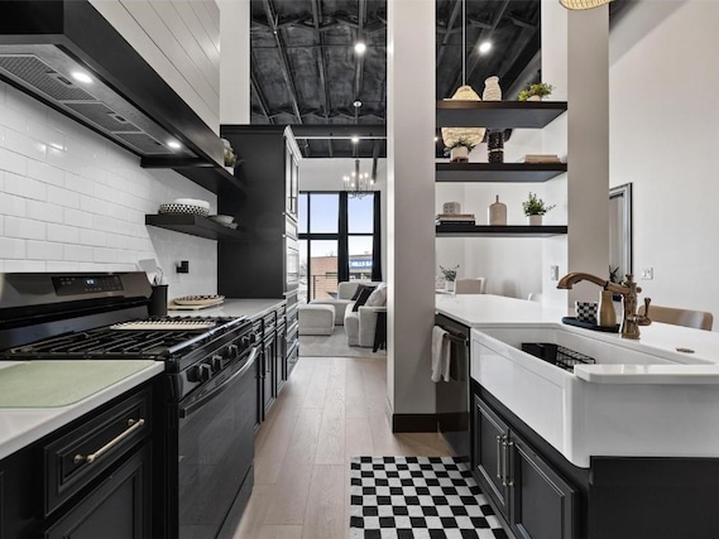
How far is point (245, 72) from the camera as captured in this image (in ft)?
13.1

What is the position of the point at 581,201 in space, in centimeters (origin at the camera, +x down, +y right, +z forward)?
(-49, 160, 277)

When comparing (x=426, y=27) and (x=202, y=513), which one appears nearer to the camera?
(x=202, y=513)

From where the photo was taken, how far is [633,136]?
13.5ft

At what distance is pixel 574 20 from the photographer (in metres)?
2.75

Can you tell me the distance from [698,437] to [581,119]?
237 cm

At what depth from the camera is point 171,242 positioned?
264 centimetres

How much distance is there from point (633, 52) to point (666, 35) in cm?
46

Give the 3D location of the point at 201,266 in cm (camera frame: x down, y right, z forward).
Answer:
(-2, -140, 325)

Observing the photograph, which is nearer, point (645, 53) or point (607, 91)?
point (607, 91)

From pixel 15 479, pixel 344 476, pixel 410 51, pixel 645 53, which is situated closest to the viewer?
pixel 15 479

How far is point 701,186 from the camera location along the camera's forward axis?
10.9ft

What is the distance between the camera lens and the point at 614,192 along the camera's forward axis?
441 cm

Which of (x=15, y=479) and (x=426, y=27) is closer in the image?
(x=15, y=479)

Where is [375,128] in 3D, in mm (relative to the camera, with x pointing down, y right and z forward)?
(-2522, 282, 6672)

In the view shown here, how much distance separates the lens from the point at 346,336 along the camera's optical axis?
6.25 m

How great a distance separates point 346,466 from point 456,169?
7.18 feet

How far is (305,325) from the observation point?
649 cm

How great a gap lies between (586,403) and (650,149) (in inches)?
155

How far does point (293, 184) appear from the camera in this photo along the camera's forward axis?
4.18m

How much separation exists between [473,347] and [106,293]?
188 cm

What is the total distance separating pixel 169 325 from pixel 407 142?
201 cm

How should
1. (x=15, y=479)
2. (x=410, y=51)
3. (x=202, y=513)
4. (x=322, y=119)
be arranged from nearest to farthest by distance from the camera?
1. (x=15, y=479)
2. (x=202, y=513)
3. (x=410, y=51)
4. (x=322, y=119)
